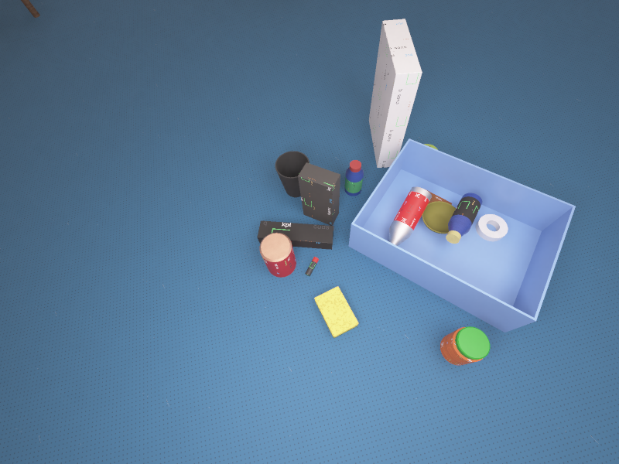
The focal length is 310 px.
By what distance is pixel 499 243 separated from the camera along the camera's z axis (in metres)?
0.792

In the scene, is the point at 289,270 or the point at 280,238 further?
the point at 289,270

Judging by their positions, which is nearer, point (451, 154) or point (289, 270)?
point (289, 270)

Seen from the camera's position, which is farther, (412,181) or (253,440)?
(412,181)

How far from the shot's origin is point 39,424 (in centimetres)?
66.7

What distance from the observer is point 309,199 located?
0.781m

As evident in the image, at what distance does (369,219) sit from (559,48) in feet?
3.312

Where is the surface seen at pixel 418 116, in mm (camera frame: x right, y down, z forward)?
(355, -375, 1015)

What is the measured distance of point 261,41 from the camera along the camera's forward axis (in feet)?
4.130

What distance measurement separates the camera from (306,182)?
719mm

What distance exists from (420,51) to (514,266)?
2.838 ft

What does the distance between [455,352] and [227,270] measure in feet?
1.808

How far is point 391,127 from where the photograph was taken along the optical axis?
78.8 cm

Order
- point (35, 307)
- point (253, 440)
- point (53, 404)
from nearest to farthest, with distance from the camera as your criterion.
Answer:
1. point (253, 440)
2. point (53, 404)
3. point (35, 307)

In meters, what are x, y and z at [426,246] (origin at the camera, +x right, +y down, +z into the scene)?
(0.300, 0.037, 0.800)

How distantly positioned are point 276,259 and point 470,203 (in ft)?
1.601

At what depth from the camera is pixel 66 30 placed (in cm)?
138.5

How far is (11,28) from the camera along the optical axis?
142.2cm

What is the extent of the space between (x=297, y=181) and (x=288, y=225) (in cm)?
11.8

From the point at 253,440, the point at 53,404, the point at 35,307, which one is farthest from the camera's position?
the point at 35,307

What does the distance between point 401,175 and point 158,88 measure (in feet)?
3.092

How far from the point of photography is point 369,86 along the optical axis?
43.17 inches

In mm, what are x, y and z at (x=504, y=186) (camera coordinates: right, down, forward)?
(473, -110, 760)
